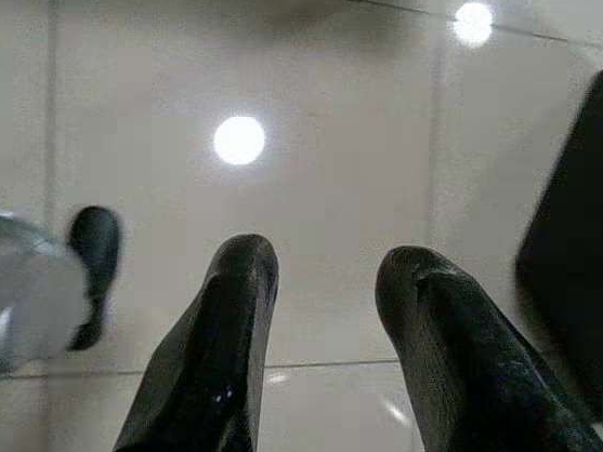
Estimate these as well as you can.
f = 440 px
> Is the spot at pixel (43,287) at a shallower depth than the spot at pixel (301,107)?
Yes.
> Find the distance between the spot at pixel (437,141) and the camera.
About 70.8 cm.
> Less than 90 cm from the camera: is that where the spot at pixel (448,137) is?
Yes.
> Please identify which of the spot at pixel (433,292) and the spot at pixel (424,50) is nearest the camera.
The spot at pixel (433,292).
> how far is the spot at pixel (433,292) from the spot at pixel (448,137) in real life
About 68.9 cm.
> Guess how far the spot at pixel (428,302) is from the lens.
About 7.5 cm.
